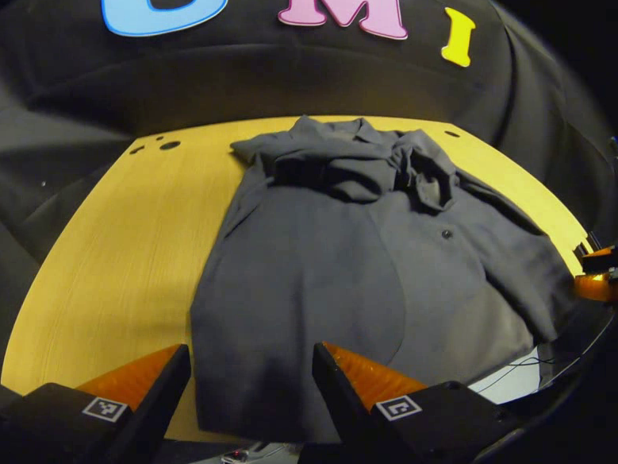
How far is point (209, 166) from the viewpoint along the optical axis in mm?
428

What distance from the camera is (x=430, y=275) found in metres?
0.24

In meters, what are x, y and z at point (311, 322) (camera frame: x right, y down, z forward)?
(0.005, 0.085, 0.200)

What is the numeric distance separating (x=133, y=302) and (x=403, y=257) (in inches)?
11.14

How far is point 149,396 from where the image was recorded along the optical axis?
6.7cm

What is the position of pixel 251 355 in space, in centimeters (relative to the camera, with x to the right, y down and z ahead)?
(-4.0, 10.9, 17.2)

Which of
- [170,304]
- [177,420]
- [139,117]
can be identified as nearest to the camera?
[177,420]

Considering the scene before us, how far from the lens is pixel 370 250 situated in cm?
26.4

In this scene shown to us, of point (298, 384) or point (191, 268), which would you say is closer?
point (298, 384)

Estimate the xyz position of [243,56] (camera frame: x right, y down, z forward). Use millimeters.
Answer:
(-125, -488, 464)

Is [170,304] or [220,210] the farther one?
[220,210]

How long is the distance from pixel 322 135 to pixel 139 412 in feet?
2.00

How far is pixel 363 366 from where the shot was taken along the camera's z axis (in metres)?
0.11

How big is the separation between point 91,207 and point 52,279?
0.19 metres

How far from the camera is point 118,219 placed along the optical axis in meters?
0.30

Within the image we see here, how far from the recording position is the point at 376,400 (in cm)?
8.1

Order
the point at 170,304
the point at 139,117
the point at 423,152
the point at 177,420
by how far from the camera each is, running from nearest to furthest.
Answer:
the point at 177,420
the point at 170,304
the point at 423,152
the point at 139,117

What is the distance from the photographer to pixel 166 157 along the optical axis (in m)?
0.47

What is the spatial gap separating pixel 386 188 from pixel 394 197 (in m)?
0.02

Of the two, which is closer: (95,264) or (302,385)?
(302,385)

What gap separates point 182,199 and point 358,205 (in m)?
0.25

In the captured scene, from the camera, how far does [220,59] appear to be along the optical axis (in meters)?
0.46

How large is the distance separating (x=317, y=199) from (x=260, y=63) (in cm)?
47.2
